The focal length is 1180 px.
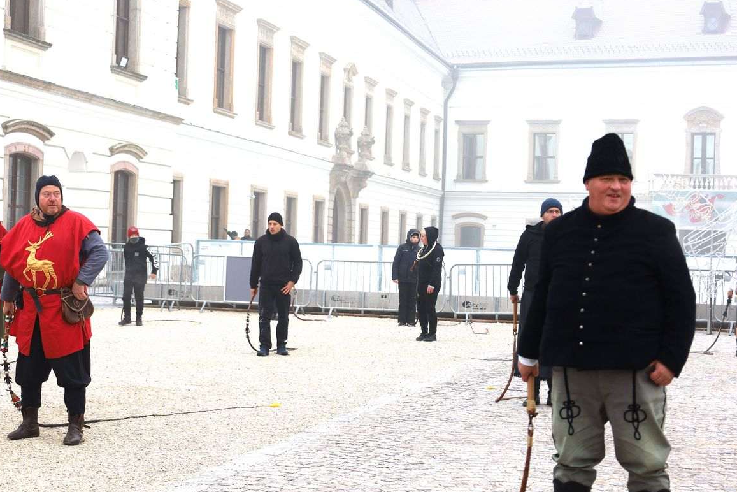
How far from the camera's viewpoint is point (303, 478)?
6.87 metres

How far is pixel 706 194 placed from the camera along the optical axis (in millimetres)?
51972

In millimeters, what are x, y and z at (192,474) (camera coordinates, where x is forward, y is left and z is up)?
(6948, 1043, -1349)

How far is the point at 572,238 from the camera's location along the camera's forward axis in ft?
15.9

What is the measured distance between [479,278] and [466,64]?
35.4 m

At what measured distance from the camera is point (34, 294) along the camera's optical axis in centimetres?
805

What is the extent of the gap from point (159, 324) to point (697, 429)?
1210 centimetres

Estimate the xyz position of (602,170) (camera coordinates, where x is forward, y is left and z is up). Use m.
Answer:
(4.73, -0.94, 0.30)

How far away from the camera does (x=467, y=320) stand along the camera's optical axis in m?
23.0

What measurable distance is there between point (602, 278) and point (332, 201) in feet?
122

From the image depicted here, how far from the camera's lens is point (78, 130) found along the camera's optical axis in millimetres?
24331

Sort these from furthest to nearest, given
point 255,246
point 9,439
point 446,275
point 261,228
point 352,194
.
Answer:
point 352,194, point 261,228, point 446,275, point 255,246, point 9,439

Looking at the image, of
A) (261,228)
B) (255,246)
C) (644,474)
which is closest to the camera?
(644,474)

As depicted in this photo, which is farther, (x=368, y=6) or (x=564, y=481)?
(x=368, y=6)

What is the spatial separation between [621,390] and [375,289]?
1943 cm

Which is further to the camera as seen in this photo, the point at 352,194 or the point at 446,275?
the point at 352,194

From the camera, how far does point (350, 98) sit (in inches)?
1735

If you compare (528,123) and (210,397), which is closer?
(210,397)

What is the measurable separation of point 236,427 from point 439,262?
395 inches

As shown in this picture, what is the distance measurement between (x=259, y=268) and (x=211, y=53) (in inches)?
721

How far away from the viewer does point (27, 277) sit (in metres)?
8.05

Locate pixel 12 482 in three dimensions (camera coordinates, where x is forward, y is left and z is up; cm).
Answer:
(660, 200, -133)

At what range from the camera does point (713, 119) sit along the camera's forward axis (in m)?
53.4
